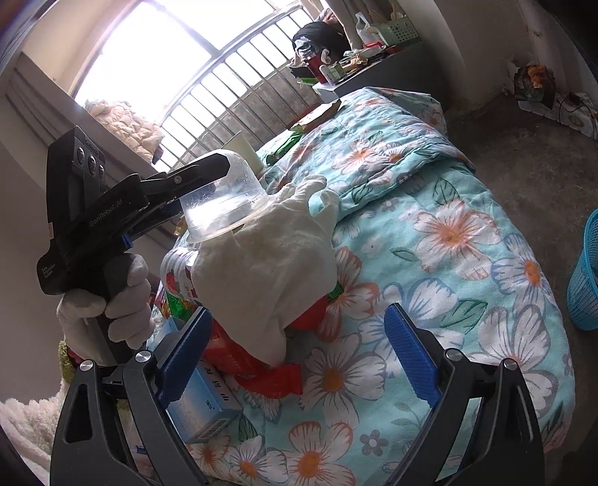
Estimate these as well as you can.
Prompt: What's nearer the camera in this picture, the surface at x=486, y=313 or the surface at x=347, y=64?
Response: the surface at x=486, y=313

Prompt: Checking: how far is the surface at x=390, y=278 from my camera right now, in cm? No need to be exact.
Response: 16 cm

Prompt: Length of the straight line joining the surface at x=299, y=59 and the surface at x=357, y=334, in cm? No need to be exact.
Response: 179 cm

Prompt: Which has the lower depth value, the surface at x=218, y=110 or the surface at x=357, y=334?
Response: the surface at x=357, y=334

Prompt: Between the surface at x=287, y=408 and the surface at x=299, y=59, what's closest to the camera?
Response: the surface at x=287, y=408

